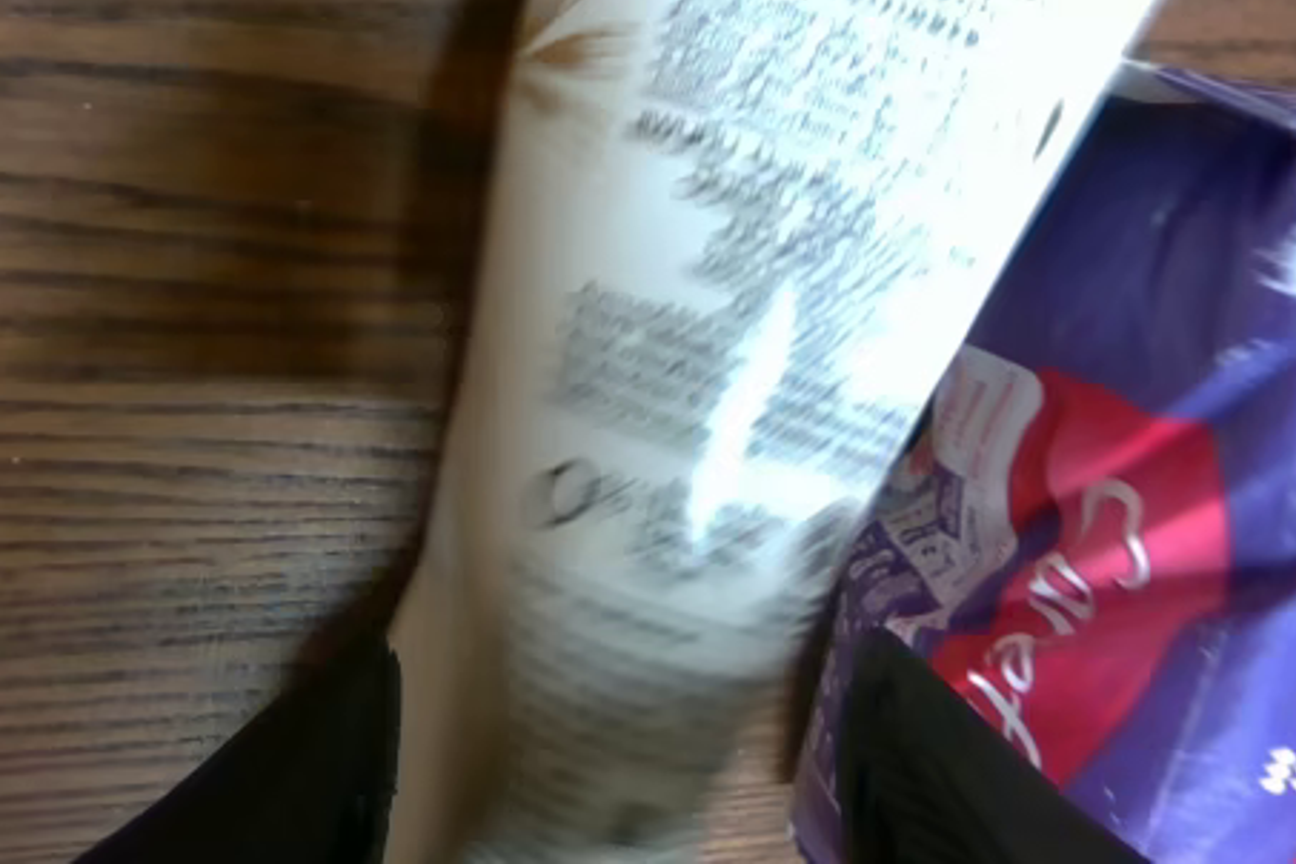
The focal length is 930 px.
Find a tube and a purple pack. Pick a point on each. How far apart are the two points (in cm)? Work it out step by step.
Tube: pixel (839, 7), depth: about 8.1 cm
Purple pack: pixel (1182, 553), depth: about 8.6 cm
Offset in the image plane: about 5.9 cm
Depth offset = 8.6 - 8.1 = 0.5 cm
Total distance = sqrt(offset in the image plane^2 + depth offset^2) = sqrt(5.9^2 + 0.5^2) = 5.9 cm
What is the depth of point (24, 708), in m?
0.124
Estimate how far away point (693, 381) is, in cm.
8.5
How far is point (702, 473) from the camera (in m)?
0.086
